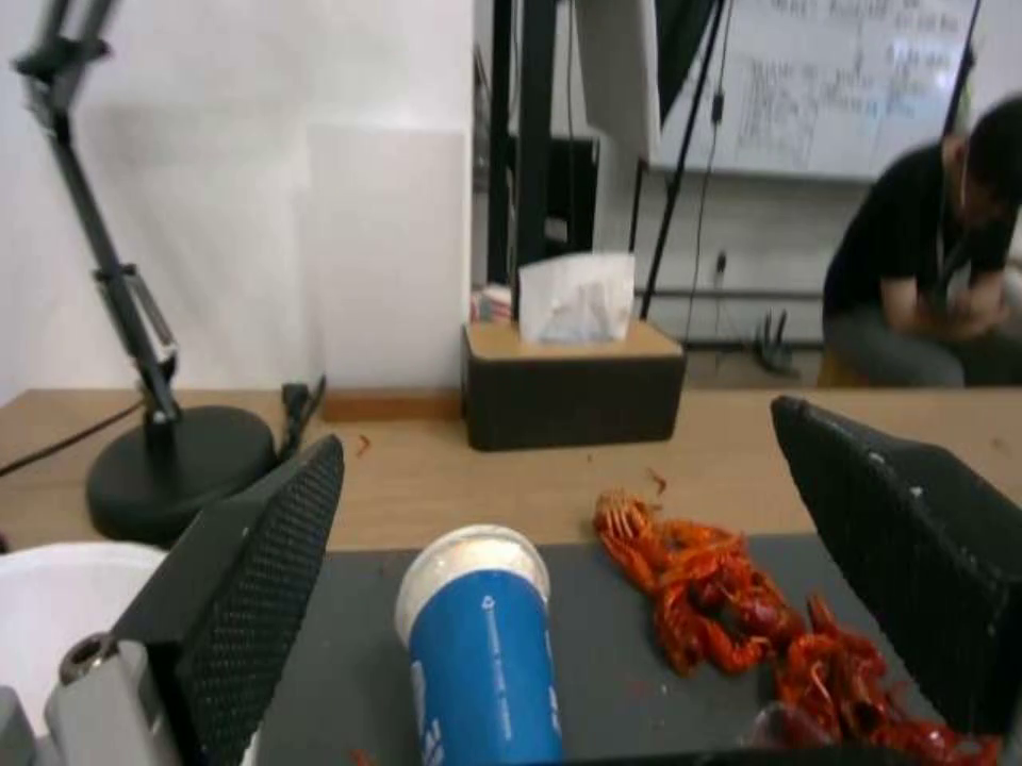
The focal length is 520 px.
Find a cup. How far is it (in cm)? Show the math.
Position in the image: (485, 649)
Edge pixels: (407, 651), (550, 640)
Apparent span = sqrt((550 - 407)**2 + (651 - 640)**2) = 143 px
Real span ~ 7.4 cm
Distance = focal length * real span / apparent span = 520 * 7.4 / 143 = 26.9 cm
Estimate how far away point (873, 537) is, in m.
0.089
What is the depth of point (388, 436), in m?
0.542
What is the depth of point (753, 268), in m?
2.798
